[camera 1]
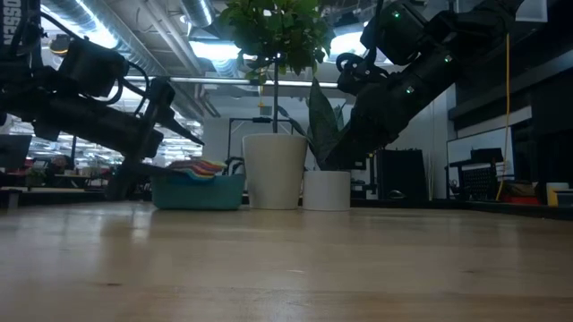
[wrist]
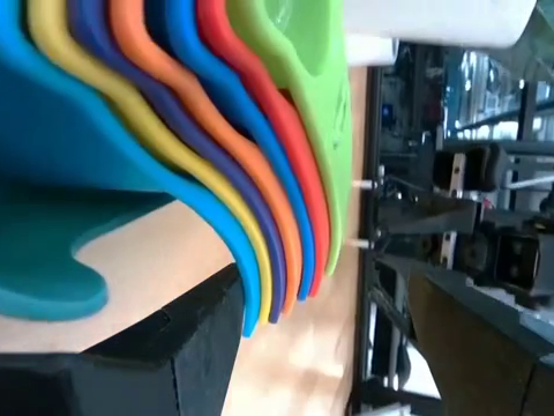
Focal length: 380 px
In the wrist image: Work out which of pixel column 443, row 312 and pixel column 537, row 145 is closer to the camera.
Pixel column 443, row 312
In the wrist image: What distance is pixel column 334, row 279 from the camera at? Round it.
Approx. 20 in
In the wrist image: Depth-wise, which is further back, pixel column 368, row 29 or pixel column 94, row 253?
Pixel column 368, row 29
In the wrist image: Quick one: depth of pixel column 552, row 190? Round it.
Approx. 41 in
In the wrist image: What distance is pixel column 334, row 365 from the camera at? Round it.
Approx. 22 in
